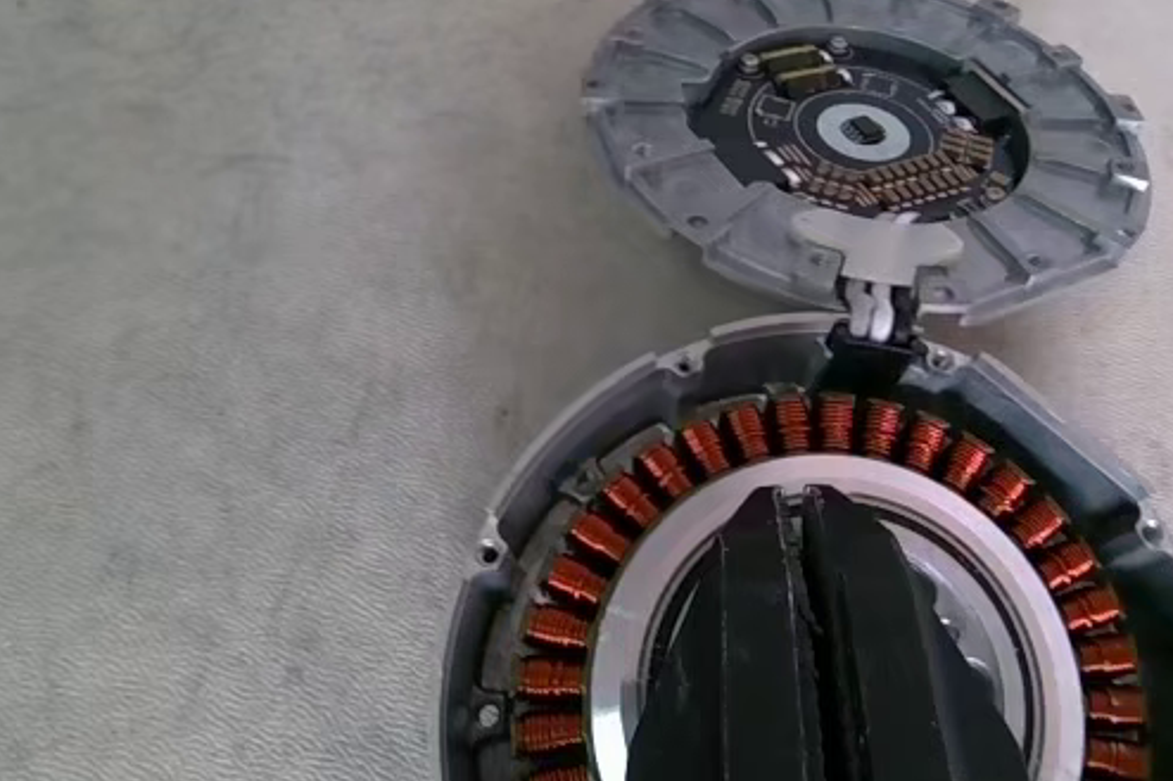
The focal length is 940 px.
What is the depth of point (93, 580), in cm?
12.7
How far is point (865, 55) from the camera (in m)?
0.17
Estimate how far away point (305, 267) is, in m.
0.15
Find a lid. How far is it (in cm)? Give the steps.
Pixel: (856, 138)
Edges: (611, 33), (1128, 249)
Span in the image = √((1128 − 611)² + (249 − 33)²) = 560 px
True span ≈ 8.7 cm
Depth = focal length × true span ÷ span in the image = 940 × 8.7 ÷ 560 = 14.6 cm
